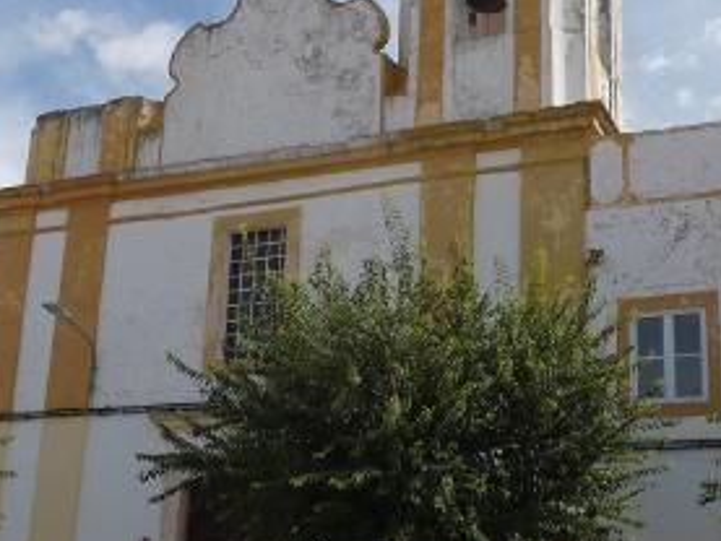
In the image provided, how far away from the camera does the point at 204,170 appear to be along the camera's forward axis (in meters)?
15.5

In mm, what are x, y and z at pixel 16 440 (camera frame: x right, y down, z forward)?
(-4018, 1994, 15264)

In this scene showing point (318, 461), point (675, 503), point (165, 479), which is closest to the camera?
point (318, 461)

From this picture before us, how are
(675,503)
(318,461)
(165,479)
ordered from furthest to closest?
(165,479), (675,503), (318,461)

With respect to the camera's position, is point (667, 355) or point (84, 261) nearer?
point (667, 355)

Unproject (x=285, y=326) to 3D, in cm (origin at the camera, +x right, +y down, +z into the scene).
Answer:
(-62, 46, 1067)

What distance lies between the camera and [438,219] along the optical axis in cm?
1422

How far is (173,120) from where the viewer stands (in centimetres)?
1620

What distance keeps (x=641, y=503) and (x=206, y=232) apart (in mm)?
6082

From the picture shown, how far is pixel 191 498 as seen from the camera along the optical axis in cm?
1439

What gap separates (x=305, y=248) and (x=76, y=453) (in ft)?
11.5

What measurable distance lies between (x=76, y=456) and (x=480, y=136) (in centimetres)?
582

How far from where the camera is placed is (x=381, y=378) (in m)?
9.92

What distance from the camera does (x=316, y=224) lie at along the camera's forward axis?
14903 millimetres

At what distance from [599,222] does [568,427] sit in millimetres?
3858

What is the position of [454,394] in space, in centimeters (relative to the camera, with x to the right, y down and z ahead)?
(70, 92, 973)

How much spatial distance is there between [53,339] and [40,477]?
1.68m

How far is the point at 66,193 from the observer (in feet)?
53.3

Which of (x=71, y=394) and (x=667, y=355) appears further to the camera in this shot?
(x=71, y=394)

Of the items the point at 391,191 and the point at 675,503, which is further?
the point at 391,191

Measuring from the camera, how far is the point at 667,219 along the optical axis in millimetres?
13183

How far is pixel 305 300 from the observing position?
426 inches

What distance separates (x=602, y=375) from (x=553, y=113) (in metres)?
4.41
